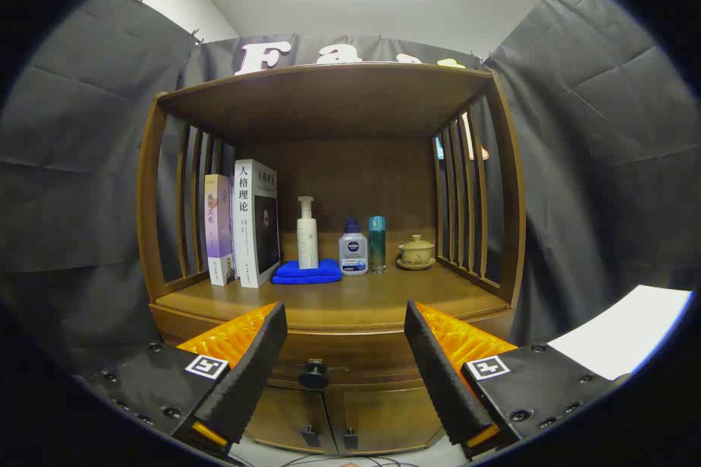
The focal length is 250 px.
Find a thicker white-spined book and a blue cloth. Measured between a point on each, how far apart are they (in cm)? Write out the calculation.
Thicker white-spined book: at (256, 195), depth ≈ 44.6 cm
Blue cloth: at (290, 275), depth ≈ 45.1 cm
Difference in the image plane ≈ 18.6 cm
Depth difference = 45.1 - 44.6 = 0.5 cm
Total distance = √(difference in the image plane² + depth difference²) = √(18.6² + 0.5²) = 18.6 cm
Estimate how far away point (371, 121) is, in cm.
50.7
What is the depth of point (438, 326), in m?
0.110
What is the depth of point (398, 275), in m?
0.493
